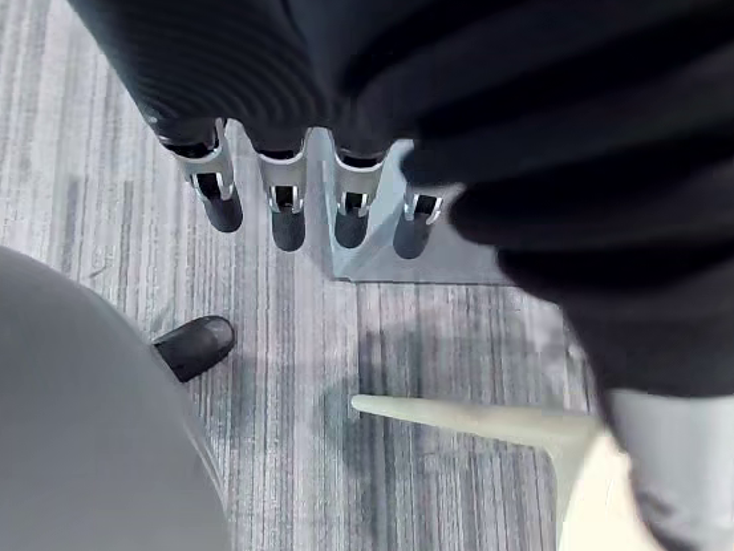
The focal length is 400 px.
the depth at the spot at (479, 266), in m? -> It's roughly 0.645 m from the lens.
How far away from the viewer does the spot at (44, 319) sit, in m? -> It's 0.172 m away.
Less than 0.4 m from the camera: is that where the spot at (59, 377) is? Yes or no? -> Yes
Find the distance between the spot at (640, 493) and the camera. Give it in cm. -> The spot at (640, 493) sits about 12.4 cm away.
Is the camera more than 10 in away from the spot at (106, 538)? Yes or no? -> No
